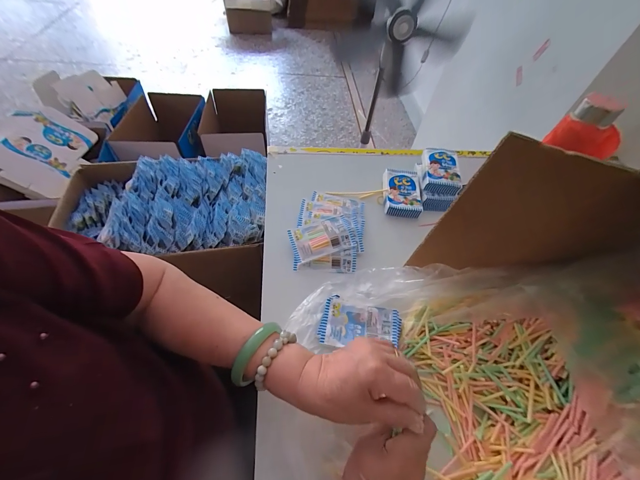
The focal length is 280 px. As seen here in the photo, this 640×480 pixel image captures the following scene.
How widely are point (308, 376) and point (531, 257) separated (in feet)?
0.98

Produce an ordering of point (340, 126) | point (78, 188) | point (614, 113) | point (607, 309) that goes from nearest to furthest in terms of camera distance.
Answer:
1. point (607, 309)
2. point (614, 113)
3. point (78, 188)
4. point (340, 126)

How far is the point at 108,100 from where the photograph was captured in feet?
3.40

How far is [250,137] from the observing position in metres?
0.96

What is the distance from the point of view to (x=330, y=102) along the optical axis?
2076 mm

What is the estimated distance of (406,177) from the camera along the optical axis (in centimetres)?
58.9

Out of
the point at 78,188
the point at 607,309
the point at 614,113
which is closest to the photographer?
the point at 607,309

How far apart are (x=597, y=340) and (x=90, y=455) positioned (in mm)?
501

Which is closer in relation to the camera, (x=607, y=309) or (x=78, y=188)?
(x=607, y=309)

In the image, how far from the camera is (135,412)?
0.23m

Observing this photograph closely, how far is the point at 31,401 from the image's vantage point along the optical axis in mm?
178

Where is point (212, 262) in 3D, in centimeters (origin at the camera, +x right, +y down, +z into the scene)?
(-22.3, 4.7, 58.7)

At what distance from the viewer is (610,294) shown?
1.100 ft

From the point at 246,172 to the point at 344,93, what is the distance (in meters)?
1.80

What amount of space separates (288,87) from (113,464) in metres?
2.38

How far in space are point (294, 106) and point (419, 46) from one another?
39.40 inches

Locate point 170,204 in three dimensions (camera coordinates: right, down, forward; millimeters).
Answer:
(-330, -79, 626)

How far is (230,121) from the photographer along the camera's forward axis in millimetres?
1201

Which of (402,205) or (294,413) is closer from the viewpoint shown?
(294,413)

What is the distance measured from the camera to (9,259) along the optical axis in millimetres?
202

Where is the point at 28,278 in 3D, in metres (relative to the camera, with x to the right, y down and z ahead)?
(-0.214, 0.028, 0.209)

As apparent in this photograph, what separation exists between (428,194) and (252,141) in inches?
25.51

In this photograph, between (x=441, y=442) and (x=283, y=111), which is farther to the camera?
(x=283, y=111)
